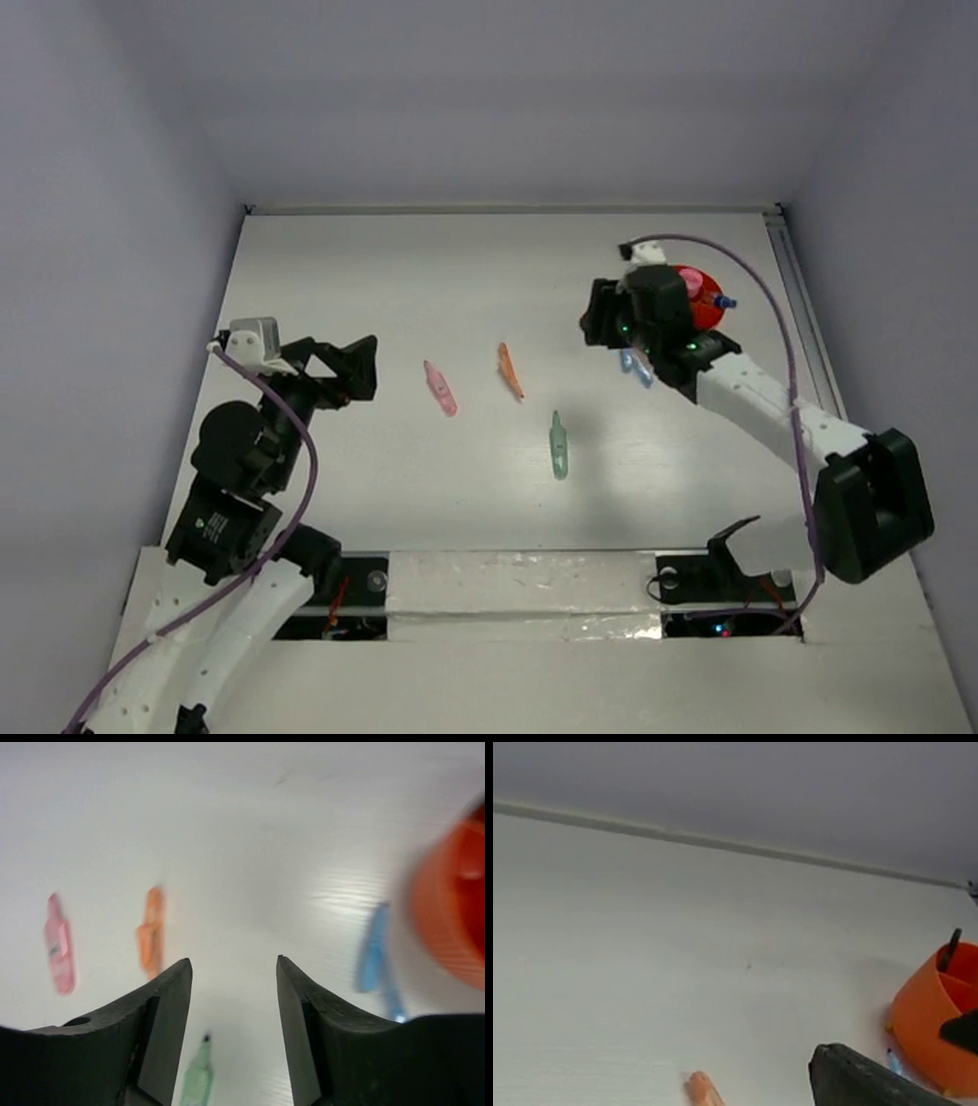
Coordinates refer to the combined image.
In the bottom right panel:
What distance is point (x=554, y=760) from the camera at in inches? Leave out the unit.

26.7

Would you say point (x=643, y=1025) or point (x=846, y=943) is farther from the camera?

point (x=846, y=943)

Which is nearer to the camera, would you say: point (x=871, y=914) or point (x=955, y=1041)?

point (x=955, y=1041)

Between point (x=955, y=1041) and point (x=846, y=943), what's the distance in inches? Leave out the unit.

12.5

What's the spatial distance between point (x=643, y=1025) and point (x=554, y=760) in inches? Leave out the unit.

12.3

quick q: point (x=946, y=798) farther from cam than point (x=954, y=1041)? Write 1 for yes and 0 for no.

1

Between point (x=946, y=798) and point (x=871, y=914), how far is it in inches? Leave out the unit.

7.7

